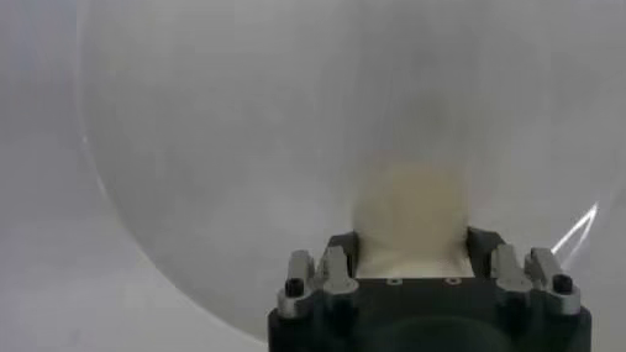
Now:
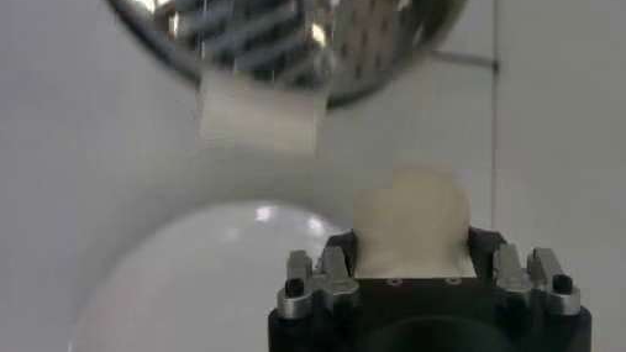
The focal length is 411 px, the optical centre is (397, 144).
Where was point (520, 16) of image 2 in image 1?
out of view
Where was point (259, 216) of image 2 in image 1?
out of view
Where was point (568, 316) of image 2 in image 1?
on the gripper
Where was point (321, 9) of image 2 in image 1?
out of view
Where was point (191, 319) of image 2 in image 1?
[285, 33]
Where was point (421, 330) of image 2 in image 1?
on the gripper
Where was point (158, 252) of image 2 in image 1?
out of view
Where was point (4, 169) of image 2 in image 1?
out of view
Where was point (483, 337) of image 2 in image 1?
on the gripper
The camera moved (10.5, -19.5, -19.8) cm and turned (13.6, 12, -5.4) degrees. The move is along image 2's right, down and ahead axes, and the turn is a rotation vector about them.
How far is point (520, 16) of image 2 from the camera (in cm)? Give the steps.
Match in image 1: out of view, so can't triangulate
Depth ≈ 56.6 cm
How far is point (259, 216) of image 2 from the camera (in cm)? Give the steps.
Match in image 1: out of view, so can't triangulate
Depth ≈ 44.0 cm
